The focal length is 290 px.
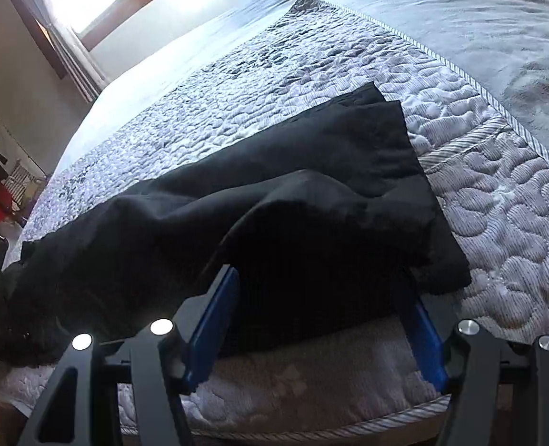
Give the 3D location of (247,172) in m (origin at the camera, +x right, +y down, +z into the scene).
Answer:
(-0.022, -0.041, 0.237)

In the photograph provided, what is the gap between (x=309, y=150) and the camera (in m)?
0.223

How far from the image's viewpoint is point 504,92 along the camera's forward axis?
0.621 feet

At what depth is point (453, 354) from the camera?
65 mm

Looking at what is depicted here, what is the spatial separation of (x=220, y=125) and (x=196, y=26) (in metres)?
1.812

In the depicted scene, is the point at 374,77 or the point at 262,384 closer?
the point at 262,384

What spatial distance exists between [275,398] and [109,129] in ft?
3.196

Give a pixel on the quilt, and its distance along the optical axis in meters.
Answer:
(505, 180), 0.161 meters

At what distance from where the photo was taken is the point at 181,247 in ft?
0.613

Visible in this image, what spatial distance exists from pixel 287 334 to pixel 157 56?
1534 mm

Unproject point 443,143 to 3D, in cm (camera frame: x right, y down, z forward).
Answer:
(13.4, -6.3, 20.1)

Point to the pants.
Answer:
[314, 180]

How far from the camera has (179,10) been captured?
1.551m

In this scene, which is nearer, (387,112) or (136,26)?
(387,112)

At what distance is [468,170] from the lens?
17.9cm

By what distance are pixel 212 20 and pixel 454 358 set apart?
5.284ft

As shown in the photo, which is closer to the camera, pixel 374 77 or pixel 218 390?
pixel 218 390

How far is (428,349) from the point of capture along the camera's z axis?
74 mm

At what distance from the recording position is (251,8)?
97.9 cm
